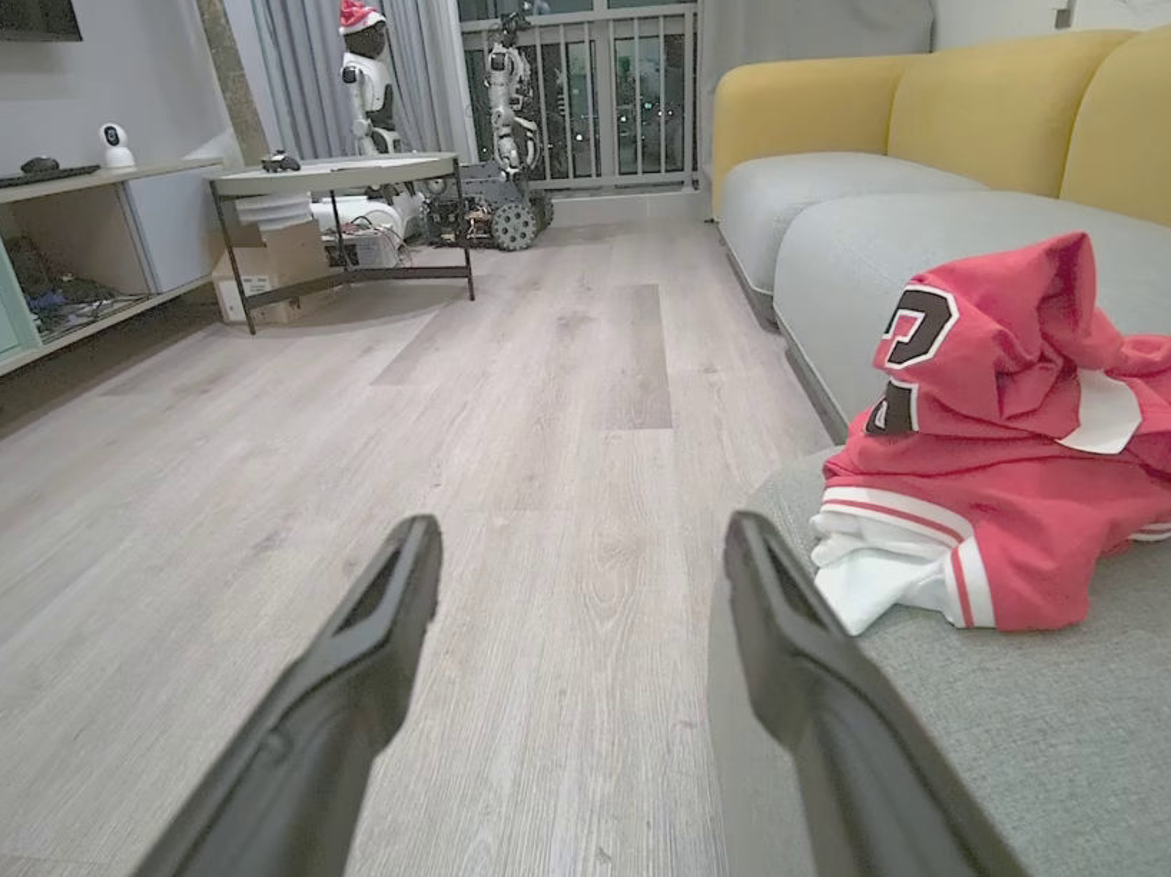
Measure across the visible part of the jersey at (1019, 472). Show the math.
Real size: about 15.2 cm
Edges: (892, 316), (1094, 565)
Size in the image = sqrt((1094 - 892)^2 + (565 - 316)^2) = 321 px
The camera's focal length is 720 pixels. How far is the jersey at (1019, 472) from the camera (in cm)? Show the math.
Depth = focal length * real size / size in the image = 720 * 15.2 / 321 = 34.1 cm
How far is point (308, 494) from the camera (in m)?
1.277
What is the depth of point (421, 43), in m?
3.480
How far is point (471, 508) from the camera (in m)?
1.185
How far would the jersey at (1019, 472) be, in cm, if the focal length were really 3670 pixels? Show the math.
Depth = focal length * real size / size in the image = 3670 * 15.2 / 321 = 173.8 cm
